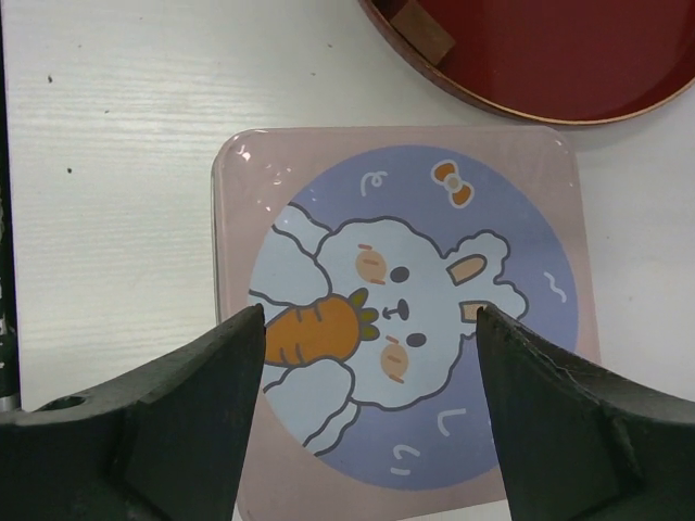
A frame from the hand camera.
Question: What is the remaining forward travel for the fingers to reach the red plate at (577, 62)?
Options: 50.8 cm | 77.6 cm | 33.2 cm | 21.7 cm
Answer: 21.7 cm

Question: lateral offset of the red plate from the end effector's fingertips.
Options: 13.6 cm left | 13.6 cm right
Answer: 13.6 cm right

